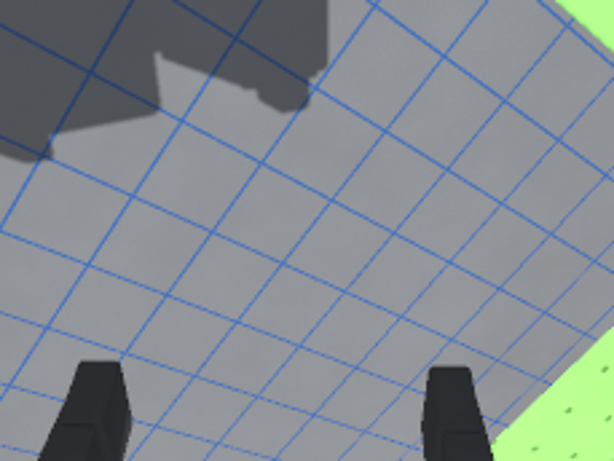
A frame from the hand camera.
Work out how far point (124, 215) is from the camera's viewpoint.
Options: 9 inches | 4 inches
9 inches
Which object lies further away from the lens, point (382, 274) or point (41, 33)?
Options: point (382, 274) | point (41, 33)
point (382, 274)
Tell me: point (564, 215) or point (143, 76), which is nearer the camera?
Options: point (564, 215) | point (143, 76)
point (143, 76)
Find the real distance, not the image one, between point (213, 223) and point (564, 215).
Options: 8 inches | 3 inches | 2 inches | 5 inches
5 inches
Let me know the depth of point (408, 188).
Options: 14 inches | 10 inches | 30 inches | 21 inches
10 inches
